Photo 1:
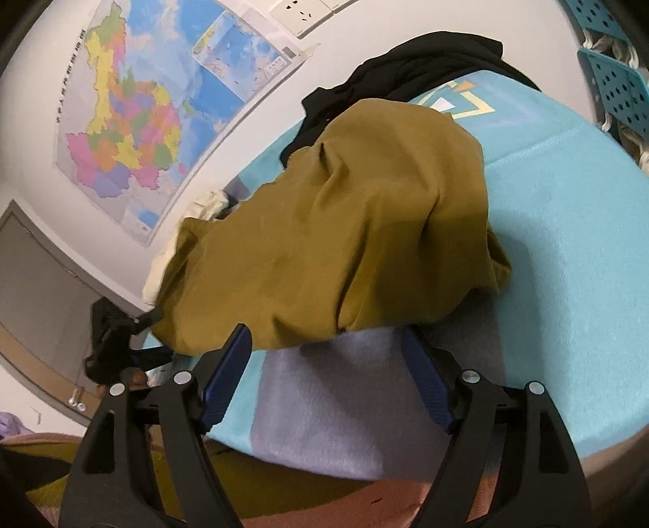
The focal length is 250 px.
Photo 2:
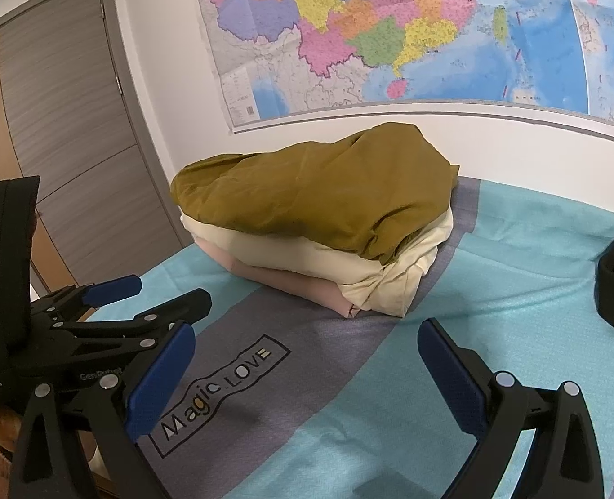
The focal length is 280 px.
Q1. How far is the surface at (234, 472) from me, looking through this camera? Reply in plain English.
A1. The depth is 15.2 cm.

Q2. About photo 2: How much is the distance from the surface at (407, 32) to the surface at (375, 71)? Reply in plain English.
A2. About 8.6 cm.

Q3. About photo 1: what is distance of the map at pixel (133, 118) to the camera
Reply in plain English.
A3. It's roughly 43.4 cm from the lens.

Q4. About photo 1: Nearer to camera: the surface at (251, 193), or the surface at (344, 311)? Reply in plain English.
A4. The surface at (344, 311) is closer to the camera.

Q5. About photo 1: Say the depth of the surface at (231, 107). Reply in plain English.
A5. Maybe 44.0 cm.

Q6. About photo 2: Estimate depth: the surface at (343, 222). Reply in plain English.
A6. 22.5 cm from the camera.

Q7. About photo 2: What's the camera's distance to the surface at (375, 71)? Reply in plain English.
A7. That's 35.0 cm.

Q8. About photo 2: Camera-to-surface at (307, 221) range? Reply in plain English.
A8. The camera is 24.1 cm from the surface at (307, 221).

